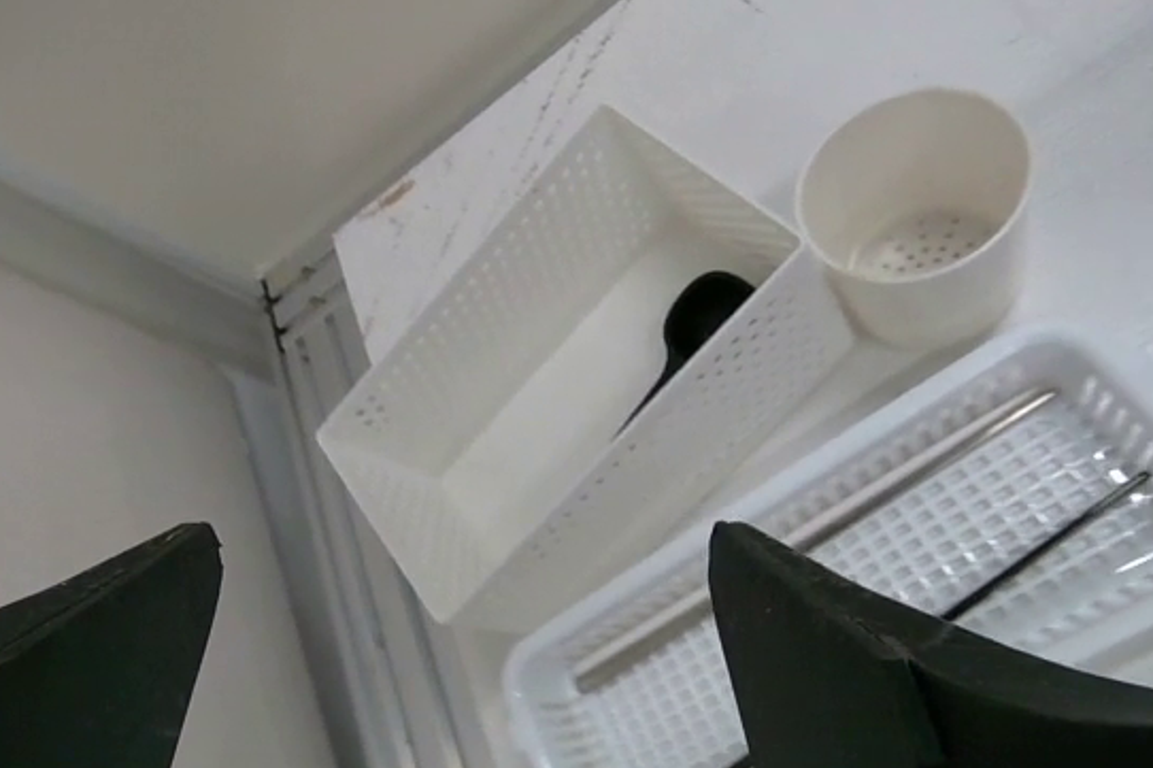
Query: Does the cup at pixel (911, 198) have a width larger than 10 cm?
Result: No
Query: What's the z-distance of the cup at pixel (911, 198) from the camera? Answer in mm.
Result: 354 mm
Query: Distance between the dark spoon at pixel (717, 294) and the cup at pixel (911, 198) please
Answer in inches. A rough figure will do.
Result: 3 in
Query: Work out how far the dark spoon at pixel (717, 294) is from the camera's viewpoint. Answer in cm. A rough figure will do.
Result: 38 cm
